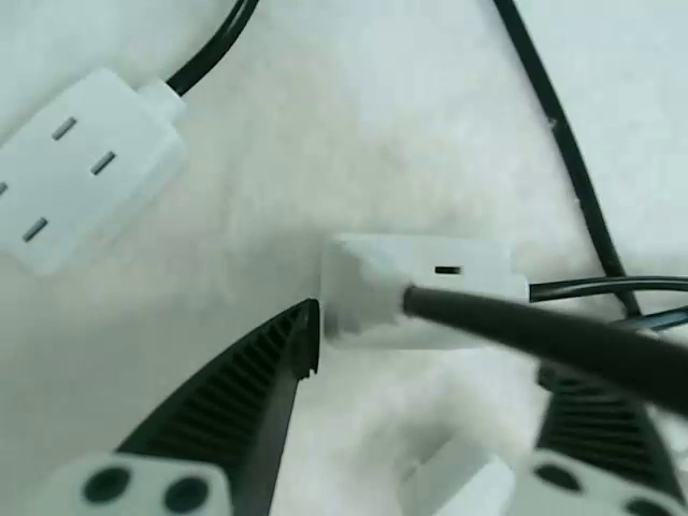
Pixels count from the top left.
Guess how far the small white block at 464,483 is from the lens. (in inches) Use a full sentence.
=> The small white block at 464,483 sits 4.8 inches from the camera.
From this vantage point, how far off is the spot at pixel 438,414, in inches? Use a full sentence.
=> The depth of the spot at pixel 438,414 is 5.6 inches.
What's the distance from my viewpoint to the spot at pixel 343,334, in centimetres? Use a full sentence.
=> The spot at pixel 343,334 sits 12.2 centimetres from the camera.
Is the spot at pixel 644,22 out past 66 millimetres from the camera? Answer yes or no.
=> Yes
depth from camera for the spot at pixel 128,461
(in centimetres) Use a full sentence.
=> In this image, the depth of the spot at pixel 128,461 is roughly 7.4 centimetres.
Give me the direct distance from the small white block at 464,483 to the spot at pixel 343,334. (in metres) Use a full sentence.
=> The distance of the small white block at 464,483 from the spot at pixel 343,334 is about 0.047 metres.
